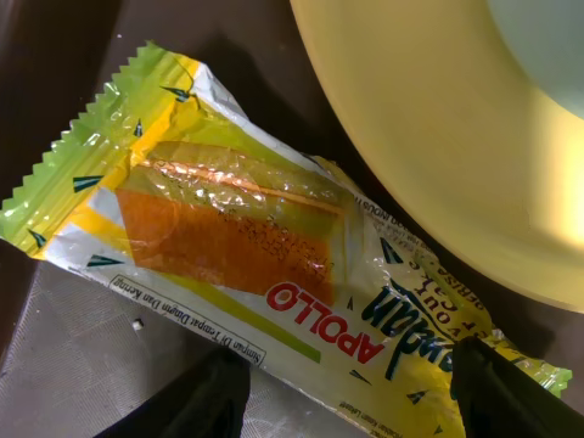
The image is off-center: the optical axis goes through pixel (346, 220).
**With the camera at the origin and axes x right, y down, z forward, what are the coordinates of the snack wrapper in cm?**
[-2.5, 0.2, 8.1]

